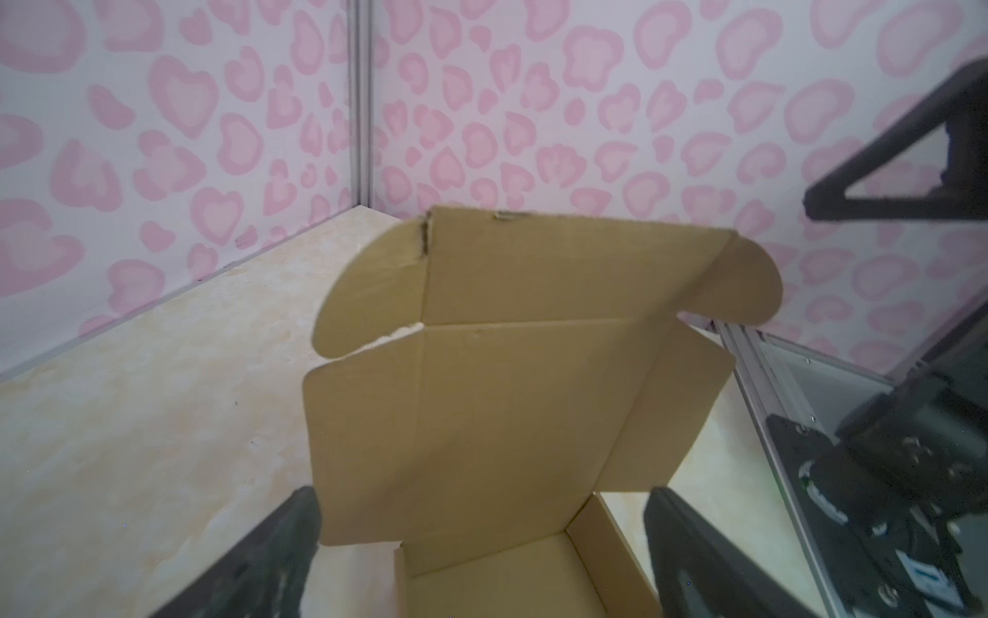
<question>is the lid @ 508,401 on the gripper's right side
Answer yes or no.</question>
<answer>yes</answer>
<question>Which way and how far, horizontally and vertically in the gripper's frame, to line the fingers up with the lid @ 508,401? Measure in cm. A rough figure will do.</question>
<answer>Shift 2 centimetres to the right and 3 centimetres down.</answer>
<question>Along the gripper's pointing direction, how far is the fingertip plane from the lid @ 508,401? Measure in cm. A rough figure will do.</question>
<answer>That'd be 8 centimetres.</answer>
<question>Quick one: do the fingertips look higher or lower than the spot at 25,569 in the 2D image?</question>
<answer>The fingertips are higher in the 2D image.</answer>
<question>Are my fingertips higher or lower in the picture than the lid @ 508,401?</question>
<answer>In the picture, the fingertips appear lower than the lid @ 508,401.</answer>
